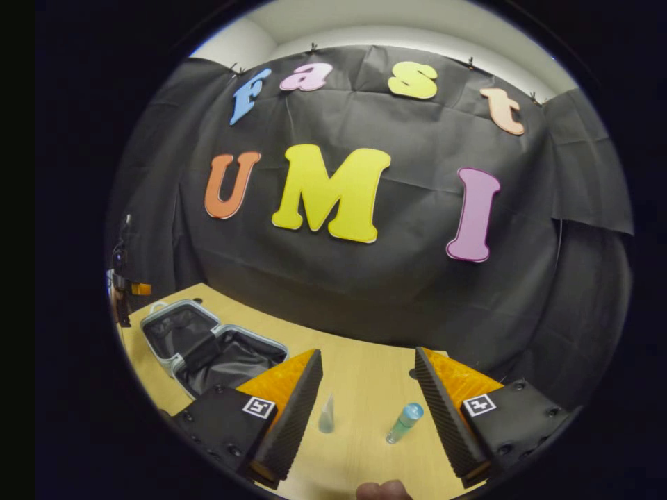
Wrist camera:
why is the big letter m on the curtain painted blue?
the big m is actually yellow, not blue.
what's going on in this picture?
a gripper with two orange and black jaws is held over a wooden table with an open case and a couple of small items, in front of a black curtain with colourful letters spelling fast umi.
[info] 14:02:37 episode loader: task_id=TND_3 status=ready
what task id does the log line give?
TND_3
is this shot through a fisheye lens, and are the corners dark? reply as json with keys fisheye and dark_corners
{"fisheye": true, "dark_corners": true}
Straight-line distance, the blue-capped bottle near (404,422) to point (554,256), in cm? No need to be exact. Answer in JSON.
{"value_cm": 83}
